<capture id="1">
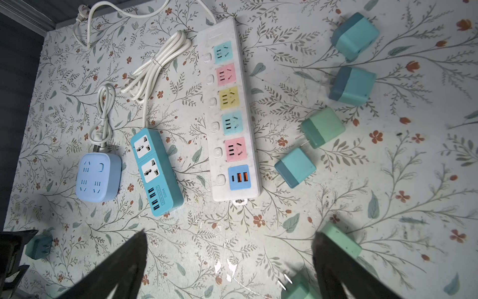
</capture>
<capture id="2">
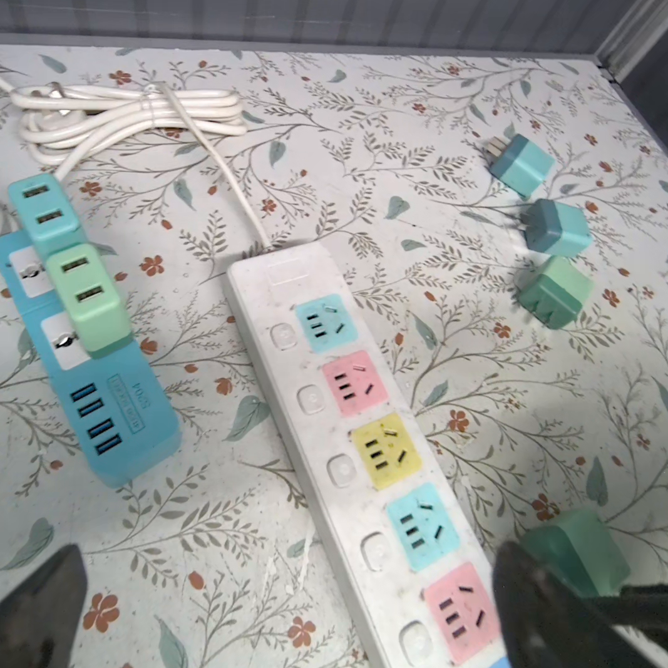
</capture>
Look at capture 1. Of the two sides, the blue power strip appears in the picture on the left.
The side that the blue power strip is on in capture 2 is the left.
